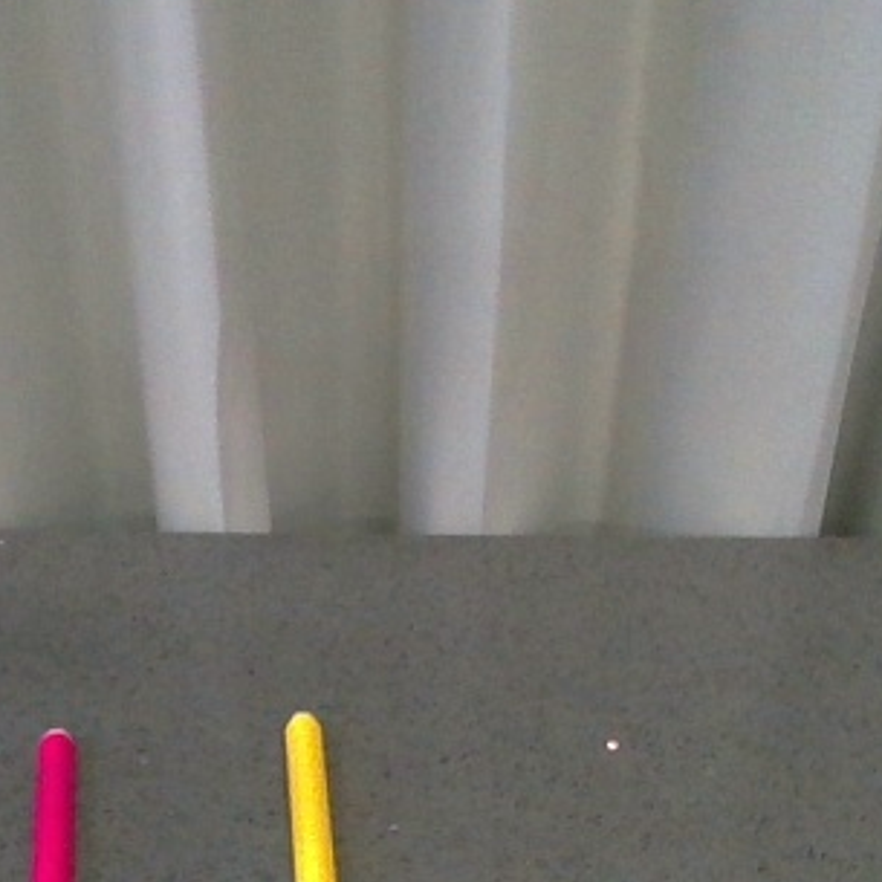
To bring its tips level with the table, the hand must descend twenty-nine centimetres.
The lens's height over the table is thirty-six centimetres.
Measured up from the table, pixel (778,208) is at eighteen centimetres.
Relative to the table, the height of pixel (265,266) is fifteen centimetres.
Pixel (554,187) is nineteen centimetres above the table.
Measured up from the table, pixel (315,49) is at twenty-six centimetres.
